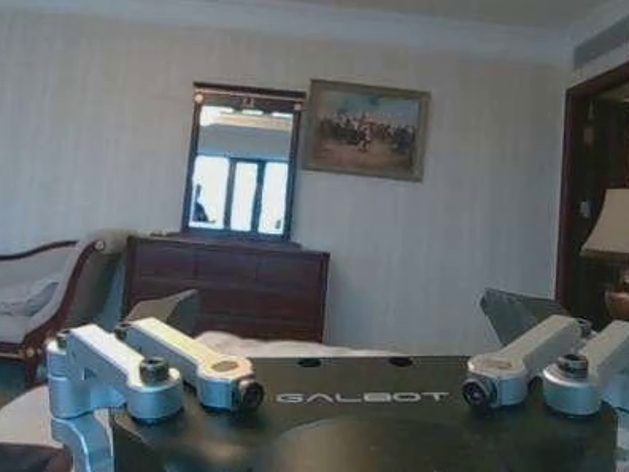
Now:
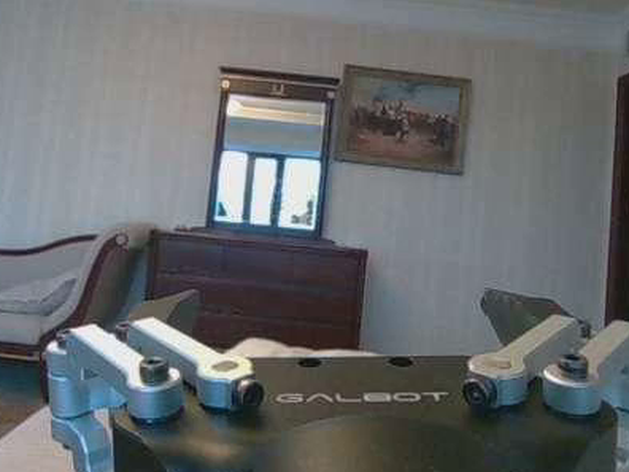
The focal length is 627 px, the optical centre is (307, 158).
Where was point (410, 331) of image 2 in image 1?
[373, 328]
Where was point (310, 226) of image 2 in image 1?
[279, 230]
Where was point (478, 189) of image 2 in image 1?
[436, 195]
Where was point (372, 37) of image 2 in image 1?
[336, 52]
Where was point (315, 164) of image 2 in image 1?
[286, 172]
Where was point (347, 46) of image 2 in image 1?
[312, 62]
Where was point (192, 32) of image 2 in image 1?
[168, 49]
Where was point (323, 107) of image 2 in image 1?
[291, 118]
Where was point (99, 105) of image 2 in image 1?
[79, 118]
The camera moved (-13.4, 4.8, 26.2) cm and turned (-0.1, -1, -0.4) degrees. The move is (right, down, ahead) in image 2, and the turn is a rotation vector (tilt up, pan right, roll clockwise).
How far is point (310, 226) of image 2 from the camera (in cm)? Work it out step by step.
In image 1: (279, 230)
Lens distortion: small
With the camera's turn undone = (279, 230) rotated by (0.1, 1, 0.4) degrees = (289, 229)
Disparity in x = 289 - 310 = -21 px
Pixels from centre = 289 - 307 = -18 px
Depth = (focal length × move right - pixels from centre × move ahead) / disparity = (627 × (-13.4) - (-18) × 26.2) / (-21) = (-8401.8 - (-471.6)) / (-21) = -7930.2 / (-21) = 377.6 cm
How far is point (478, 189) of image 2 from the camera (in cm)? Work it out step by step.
In image 1: (436, 195)
Lens distortion: small
With the camera's turn undone = (436, 195) rotated by (0.1, 1, 0.4) degrees = (447, 195)
Disparity in x = 447 - 478 = -31 px
Pixels from centre = 447 - 307 = 140 px
Depth = (focal length × move right - pixels from centre × move ahead) / disparity = (627 × (-13.4) - 140 × 26.2) / (-31) = (-8401.8 - 3668) / (-31) = -12069.8 / (-31) = 389.3 cm
